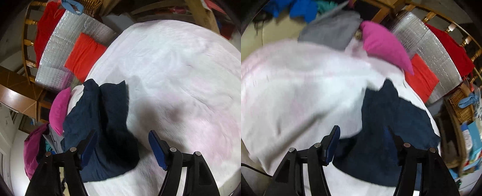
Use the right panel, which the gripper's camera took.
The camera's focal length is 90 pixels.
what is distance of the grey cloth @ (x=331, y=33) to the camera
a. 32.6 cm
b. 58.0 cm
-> a
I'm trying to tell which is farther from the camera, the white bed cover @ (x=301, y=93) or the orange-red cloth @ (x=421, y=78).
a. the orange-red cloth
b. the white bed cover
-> a
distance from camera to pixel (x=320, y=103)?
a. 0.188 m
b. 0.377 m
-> a
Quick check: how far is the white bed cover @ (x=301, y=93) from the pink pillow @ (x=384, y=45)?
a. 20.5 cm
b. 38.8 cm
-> b
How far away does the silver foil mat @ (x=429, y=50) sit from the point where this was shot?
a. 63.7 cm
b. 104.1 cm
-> a
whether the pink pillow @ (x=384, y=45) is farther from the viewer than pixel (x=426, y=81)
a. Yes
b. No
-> b
